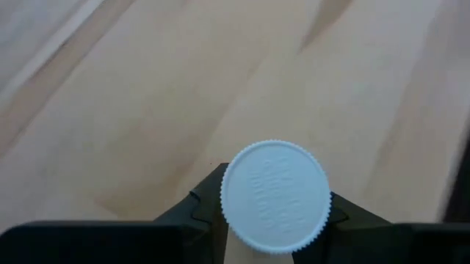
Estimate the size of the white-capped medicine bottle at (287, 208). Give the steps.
True size ≈ 2.8 cm
Edge pixels: (235, 156), (316, 237)
Size in pixels = √((316 − 235)² + (237 − 156)²) = 115 px
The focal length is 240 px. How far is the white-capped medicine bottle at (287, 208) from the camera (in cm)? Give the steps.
Distance = focal length × true size ÷ size in pixels = 240 × 2.8 ÷ 115 = 5.8 cm
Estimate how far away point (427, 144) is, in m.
0.155
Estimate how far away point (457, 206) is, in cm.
15.1
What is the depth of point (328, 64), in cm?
15.1
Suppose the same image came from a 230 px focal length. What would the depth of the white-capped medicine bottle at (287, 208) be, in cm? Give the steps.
Distance = focal length × true size ÷ size in pixels = 230 × 2.8 ÷ 115 = 5.6 cm
